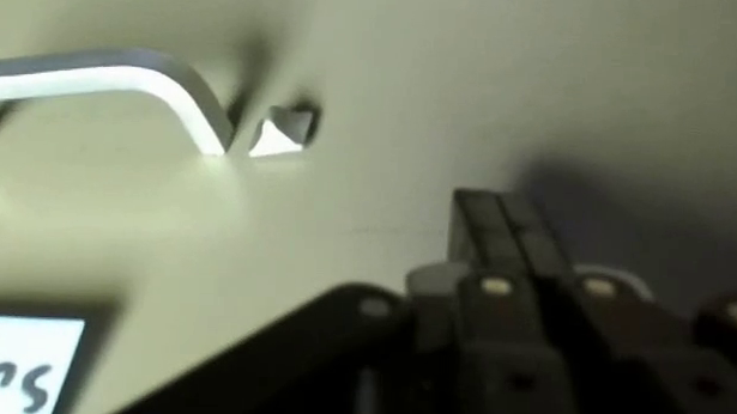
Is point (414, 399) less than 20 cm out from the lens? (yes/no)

yes

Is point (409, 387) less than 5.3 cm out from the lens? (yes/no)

no

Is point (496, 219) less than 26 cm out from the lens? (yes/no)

yes

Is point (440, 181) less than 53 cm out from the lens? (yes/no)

yes

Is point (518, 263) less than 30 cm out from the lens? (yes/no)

yes

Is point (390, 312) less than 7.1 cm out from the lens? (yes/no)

no

